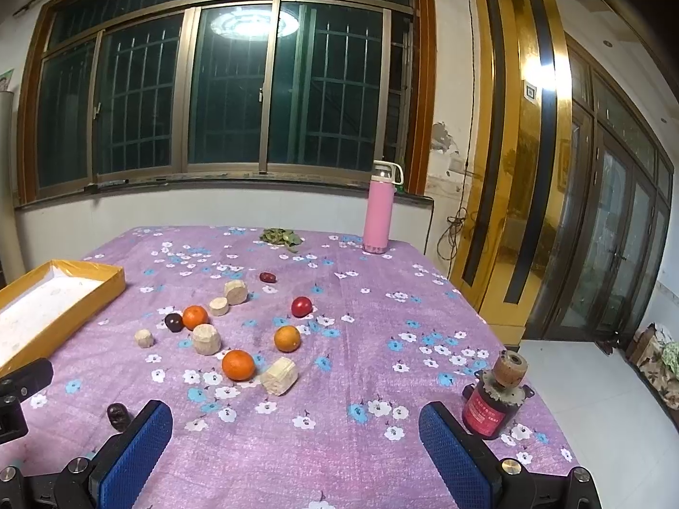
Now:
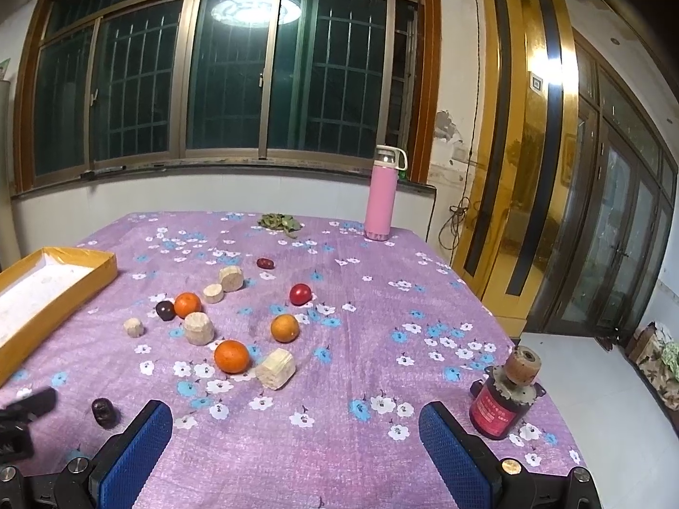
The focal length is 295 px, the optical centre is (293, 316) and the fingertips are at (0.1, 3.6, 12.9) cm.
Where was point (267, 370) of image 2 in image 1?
[271, 377]
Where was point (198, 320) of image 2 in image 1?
[206, 332]
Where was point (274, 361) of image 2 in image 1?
[278, 369]
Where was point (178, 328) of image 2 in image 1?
[186, 338]
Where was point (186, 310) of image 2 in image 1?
[194, 322]
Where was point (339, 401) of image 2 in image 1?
[339, 406]
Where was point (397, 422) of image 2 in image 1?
[393, 424]
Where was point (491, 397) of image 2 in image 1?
[481, 399]
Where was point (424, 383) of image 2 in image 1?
[418, 388]
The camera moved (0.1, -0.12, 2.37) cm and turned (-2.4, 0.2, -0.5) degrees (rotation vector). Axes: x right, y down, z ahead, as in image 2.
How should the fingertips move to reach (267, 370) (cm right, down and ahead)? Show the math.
Match in image 1: (271, 377)
Lens distortion: small
With the camera's turn undone = (271, 377) rotated by (2.4, -0.2, 0.5) degrees = (270, 364)
Parallax in y = 364 - 370 = -6 px, too small to triangulate
Depth: about 26.5 cm
Right of the camera = (x - centre x) * depth / focal length = (267 - 293) * 26.5 / 295 = -2.3 cm
Down from the camera = (y - centre y) * depth / focal length = (370 - 316) * 26.5 / 295 = 4.9 cm
Offset = (right, down, depth) - fingertips = (-2.3, 4.9, 26.5) - (0.1, 3.6, 12.9) = (-2.4, 1.3, 13.6) cm
Between the fingers? no
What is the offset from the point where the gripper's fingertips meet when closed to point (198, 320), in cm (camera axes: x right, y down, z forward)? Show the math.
Match in image 1: (206, 332)
Lens distortion: small
With the camera's turn undone = (206, 332) rotated by (2.4, -0.2, 0.5) degrees = (205, 319)
Parallax in x = 205 - 198 = 7 px, too small to triangulate
Depth: about 31.2 cm
Right of the camera: about -10.5 cm
Down from the camera: about 0.4 cm
Offset = (right, down, depth) - fingertips = (-10.5, 0.4, 31.2) - (0.1, 3.6, 12.9) = (-10.6, -3.2, 18.3) cm
Between the fingers? no
